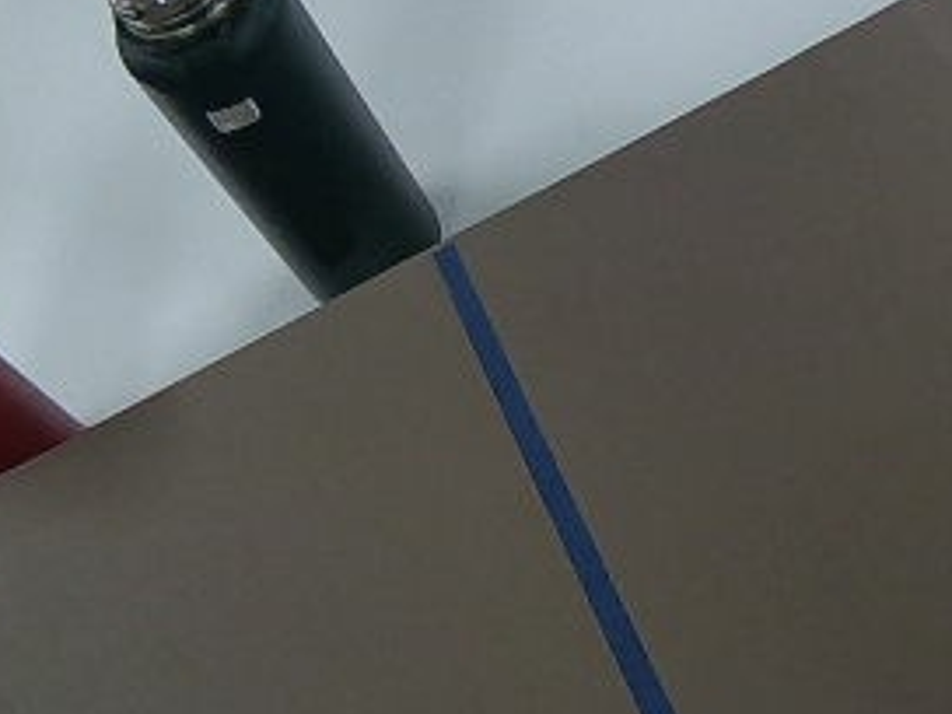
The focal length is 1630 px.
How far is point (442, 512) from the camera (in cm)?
58.3
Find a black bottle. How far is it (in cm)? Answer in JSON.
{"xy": [218, 40], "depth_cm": 60.8}
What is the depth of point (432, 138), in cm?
81.1
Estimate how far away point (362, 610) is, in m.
0.570
